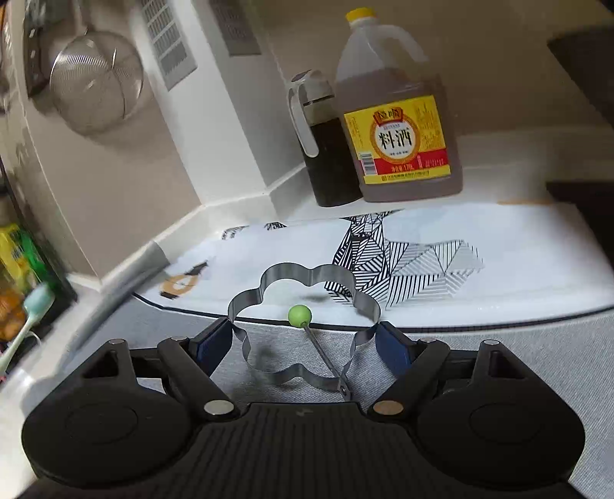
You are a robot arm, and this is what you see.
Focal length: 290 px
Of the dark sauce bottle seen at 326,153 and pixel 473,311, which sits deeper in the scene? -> the dark sauce bottle seen at 326,153
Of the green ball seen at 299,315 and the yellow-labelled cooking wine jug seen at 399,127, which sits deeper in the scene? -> the yellow-labelled cooking wine jug
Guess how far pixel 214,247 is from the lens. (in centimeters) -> roughly 38.9 centimeters
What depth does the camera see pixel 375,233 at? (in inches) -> roughly 9.7 inches
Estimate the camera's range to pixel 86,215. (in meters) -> roughly 0.292 meters
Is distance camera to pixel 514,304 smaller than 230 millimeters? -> yes
